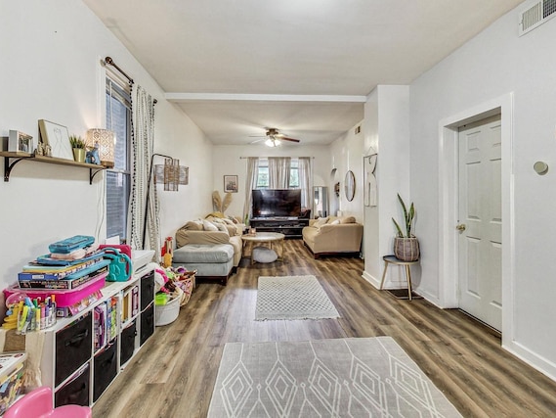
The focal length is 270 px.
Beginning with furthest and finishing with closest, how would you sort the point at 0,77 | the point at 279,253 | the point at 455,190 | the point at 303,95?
the point at 279,253 → the point at 303,95 → the point at 455,190 → the point at 0,77

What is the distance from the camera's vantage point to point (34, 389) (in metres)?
1.24

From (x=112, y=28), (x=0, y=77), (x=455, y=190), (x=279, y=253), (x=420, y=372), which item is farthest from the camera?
(x=279, y=253)

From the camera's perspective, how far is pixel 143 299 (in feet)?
7.39

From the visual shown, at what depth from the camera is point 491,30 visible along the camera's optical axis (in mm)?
2365

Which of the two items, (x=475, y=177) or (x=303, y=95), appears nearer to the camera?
(x=475, y=177)

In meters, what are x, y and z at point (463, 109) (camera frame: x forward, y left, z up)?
(2.70, -1.82, 0.98)

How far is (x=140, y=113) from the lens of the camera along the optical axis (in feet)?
9.59

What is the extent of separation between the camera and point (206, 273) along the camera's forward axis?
12.7 feet

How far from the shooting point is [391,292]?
3568mm

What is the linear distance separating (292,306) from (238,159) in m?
5.64

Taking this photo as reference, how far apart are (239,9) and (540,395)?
132 inches

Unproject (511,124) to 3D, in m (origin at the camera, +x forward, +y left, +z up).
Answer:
(2.18, -1.84, 0.66)

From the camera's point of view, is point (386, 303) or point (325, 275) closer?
point (386, 303)

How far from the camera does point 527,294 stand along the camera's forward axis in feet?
6.85

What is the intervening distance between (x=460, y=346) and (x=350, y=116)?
4.12 metres

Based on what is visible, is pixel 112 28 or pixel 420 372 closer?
pixel 420 372

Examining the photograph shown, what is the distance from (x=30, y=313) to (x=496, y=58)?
364 centimetres

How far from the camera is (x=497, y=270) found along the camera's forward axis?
99.4 inches

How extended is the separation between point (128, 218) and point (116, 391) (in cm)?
161

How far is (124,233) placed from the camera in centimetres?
288

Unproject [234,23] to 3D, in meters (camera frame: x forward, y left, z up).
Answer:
(2.32, 0.37, 1.57)

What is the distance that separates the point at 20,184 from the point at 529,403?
3.20m
